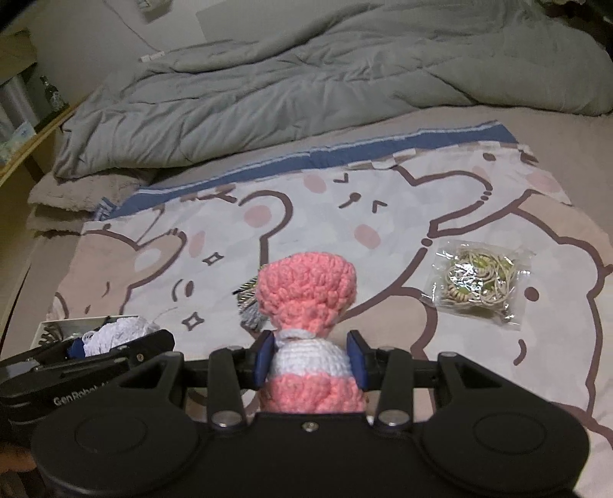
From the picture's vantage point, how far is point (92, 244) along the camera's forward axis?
19.26 inches

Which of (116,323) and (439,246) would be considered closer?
(116,323)

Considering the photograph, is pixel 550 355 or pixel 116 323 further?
pixel 550 355

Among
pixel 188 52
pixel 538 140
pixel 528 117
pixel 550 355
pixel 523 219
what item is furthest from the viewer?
pixel 188 52

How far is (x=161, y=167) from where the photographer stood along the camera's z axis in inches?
24.36

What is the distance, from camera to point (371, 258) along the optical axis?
342mm

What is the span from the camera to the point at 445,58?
491 millimetres

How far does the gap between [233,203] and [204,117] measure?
1.026 feet

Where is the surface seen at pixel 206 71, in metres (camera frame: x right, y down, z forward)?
(-0.330, -0.602, 0.689)

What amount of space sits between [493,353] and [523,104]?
2.191ft

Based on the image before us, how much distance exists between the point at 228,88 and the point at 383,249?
61.1 cm

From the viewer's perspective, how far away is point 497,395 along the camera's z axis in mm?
57

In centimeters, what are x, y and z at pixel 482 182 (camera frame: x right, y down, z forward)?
(25.6, -12.7, 36.3)

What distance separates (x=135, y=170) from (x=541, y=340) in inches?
35.00

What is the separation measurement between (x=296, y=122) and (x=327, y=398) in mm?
608

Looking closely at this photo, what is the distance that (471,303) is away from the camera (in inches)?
9.77

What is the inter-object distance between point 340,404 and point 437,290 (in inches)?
9.03

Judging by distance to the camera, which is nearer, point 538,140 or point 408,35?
point 538,140

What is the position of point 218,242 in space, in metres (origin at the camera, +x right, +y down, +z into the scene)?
(-0.144, -0.036, 0.416)

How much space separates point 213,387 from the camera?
69mm

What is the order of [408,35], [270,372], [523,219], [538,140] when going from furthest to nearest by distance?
[408,35] → [538,140] → [523,219] → [270,372]

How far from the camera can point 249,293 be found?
308 mm

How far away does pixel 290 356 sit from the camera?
113 millimetres
